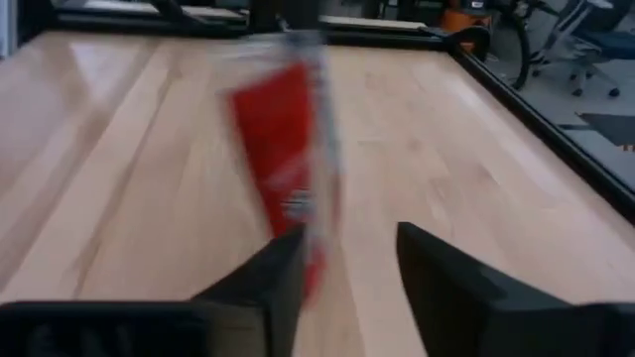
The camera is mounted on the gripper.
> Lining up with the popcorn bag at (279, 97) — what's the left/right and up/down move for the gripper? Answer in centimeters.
left 3.0, then up 3.9
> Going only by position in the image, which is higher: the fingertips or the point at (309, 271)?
the fingertips
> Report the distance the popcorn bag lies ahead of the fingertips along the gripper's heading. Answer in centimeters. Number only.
5.9
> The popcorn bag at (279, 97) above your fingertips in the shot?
yes
